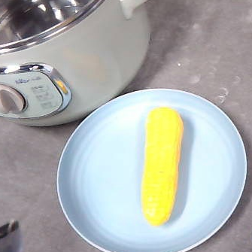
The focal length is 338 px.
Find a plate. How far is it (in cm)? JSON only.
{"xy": [98, 180], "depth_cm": 37.8}
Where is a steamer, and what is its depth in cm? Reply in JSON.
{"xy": [82, 68], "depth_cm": 35.2}
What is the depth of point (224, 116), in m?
0.36
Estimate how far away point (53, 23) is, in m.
0.48
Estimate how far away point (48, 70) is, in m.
0.33
